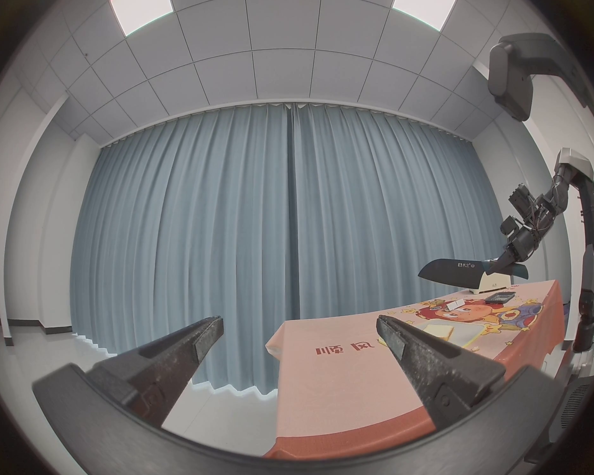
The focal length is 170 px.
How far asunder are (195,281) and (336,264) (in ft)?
3.559

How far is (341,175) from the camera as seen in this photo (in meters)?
1.398

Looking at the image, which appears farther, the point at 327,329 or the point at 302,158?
the point at 302,158

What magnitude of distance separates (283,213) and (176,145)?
4.643ft

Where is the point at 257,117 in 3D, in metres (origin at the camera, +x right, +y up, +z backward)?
(-0.428, 1.303, -1.538)

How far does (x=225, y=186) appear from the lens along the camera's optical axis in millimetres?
1299

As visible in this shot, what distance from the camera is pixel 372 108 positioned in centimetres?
169.9

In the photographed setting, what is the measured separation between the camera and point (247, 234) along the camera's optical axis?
1.220 m

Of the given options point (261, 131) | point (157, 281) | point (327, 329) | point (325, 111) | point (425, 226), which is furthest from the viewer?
point (325, 111)

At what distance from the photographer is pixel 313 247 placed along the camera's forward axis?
124.2cm

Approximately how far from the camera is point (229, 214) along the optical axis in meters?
1.243

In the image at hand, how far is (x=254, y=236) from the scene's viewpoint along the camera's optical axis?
1209 mm

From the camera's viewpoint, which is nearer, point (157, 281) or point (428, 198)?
point (157, 281)

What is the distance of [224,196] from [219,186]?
10.3cm

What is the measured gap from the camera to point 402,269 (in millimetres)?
1254

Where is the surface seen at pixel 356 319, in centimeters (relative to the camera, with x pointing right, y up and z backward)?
(23.4, -32.1, -58.9)

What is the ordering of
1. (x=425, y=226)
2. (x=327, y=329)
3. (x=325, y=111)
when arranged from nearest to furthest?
(x=327, y=329) < (x=425, y=226) < (x=325, y=111)

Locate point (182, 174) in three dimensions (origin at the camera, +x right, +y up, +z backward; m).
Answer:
(-1.051, 0.579, -1.278)

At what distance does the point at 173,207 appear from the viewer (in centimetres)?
121.1

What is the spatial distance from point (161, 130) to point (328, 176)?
6.805 feet

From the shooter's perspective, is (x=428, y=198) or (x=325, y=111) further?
(x=325, y=111)

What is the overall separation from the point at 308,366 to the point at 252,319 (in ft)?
3.032

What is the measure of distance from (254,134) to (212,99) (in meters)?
0.845
